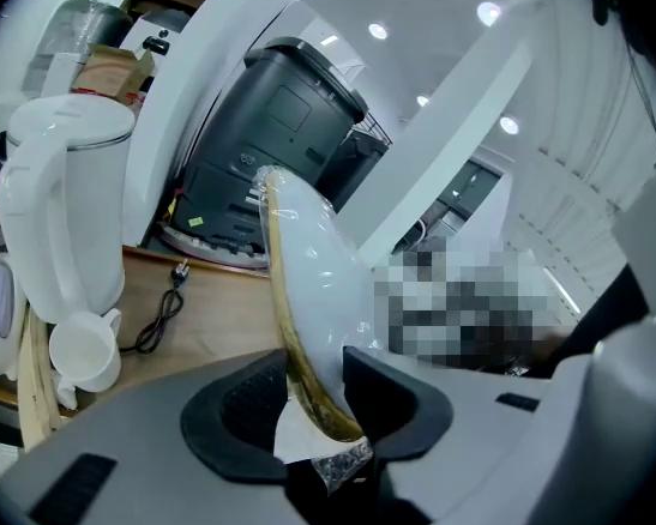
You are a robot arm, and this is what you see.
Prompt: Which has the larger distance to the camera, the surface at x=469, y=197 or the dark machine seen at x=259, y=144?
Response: The surface at x=469, y=197

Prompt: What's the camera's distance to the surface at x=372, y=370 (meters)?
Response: 0.072 m

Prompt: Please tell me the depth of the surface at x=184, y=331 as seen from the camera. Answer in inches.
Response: 9.3 in

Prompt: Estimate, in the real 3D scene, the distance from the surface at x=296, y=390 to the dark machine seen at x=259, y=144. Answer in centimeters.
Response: 76.7 cm

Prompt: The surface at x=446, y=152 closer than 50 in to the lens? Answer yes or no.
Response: Yes

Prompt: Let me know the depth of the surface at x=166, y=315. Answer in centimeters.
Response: 22.2 cm

